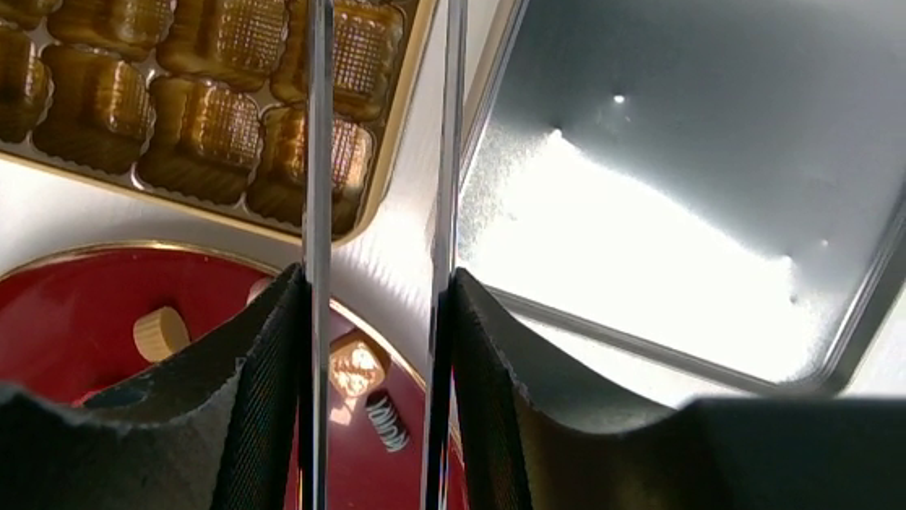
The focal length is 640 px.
Q: Suppose the gold gridded box at pixel column 114, row 7 moved straight down the image without any sideways drift. Would it end up in the right half of the frame?
A: no
Q: If a grasp were aimed at the exact centre of this view, on which side of the red round lacquered plate at pixel column 49, row 328 would the gripper close, right or left?
A: right
